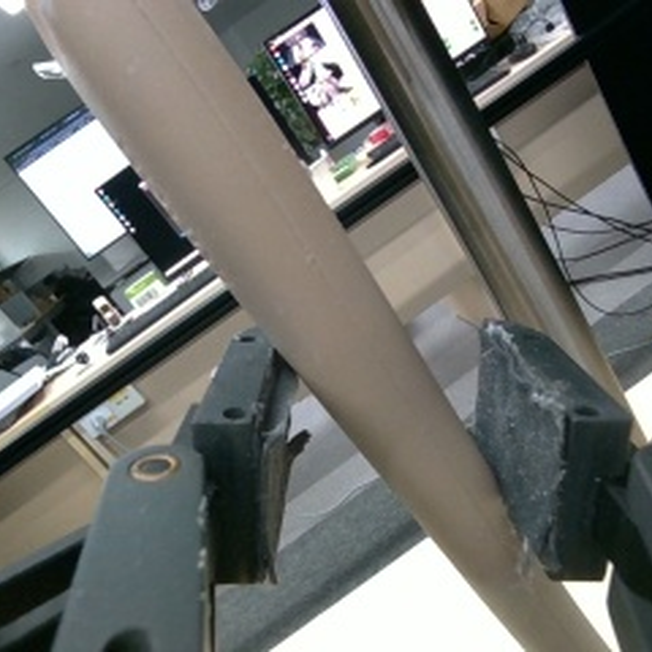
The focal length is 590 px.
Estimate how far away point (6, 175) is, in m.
3.706
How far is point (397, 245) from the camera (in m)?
1.627
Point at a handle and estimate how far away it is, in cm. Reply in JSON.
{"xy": [210, 164], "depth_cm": 7.4}
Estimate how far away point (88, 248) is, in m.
3.911
